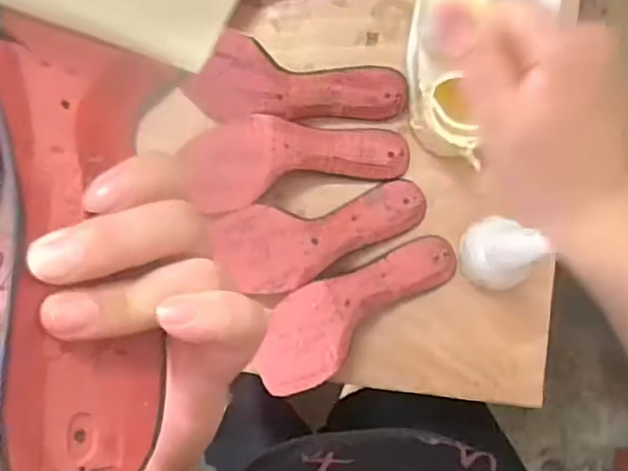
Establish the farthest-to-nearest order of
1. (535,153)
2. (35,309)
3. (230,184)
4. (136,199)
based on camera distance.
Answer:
(230,184) > (535,153) > (136,199) > (35,309)

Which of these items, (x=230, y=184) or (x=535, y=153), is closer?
(x=535, y=153)

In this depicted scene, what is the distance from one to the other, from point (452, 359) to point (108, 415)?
1.536 ft

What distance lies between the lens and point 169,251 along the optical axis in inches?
7.91

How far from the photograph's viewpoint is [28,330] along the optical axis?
0.181m

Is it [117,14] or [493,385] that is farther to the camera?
[493,385]

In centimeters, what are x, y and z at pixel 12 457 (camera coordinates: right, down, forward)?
(-8.3, 6.1, 17.6)

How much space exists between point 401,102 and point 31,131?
46.9 cm

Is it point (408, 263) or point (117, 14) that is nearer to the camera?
point (117, 14)

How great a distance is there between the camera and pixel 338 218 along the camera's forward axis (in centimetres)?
61.4

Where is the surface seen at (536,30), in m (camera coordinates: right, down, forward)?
(0.101, -0.093, 0.290)

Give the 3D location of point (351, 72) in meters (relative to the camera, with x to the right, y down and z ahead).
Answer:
(0.035, -0.156, 0.614)

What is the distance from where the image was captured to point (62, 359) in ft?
0.622

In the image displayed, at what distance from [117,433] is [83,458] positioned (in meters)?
0.012

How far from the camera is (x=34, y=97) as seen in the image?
20.6cm

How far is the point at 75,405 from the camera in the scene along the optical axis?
193mm

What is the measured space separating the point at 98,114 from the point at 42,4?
0.038 metres

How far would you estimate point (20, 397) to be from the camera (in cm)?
17.9

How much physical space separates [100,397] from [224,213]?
1.328 ft

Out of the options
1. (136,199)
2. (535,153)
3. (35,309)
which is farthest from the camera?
(535,153)

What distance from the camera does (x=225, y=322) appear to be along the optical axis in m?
0.192

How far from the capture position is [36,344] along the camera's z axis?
0.183 m

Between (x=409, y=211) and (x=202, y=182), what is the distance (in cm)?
20.0
